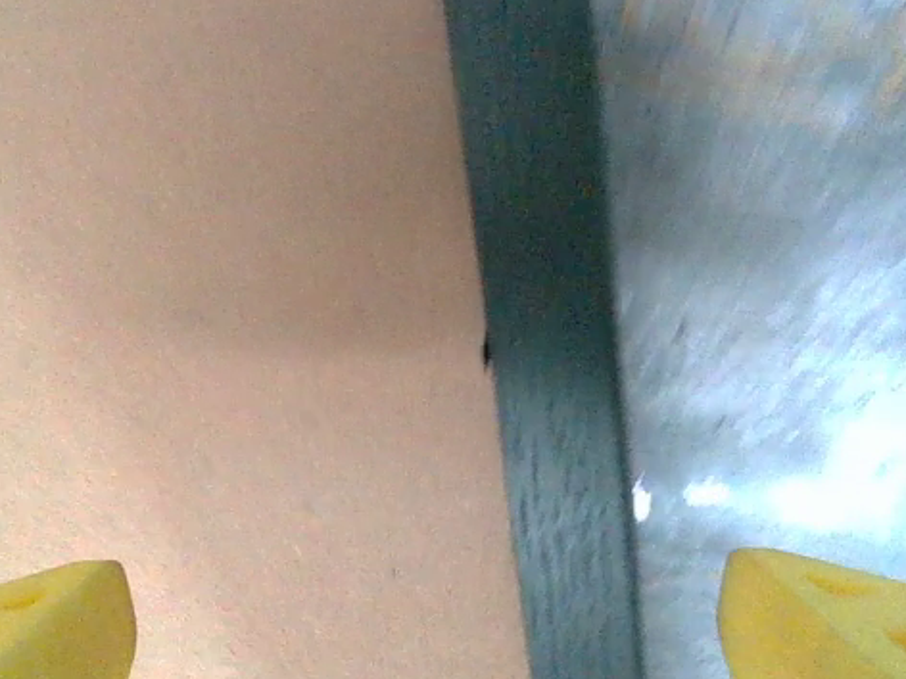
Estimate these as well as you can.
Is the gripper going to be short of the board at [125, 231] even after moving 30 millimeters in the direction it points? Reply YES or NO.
YES
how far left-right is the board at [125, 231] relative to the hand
57 millimeters left, roughly.
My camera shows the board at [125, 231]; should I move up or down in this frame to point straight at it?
It's up.
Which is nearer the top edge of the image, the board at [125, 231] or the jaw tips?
The board at [125, 231] is closer to the top edge than the jaw tips.
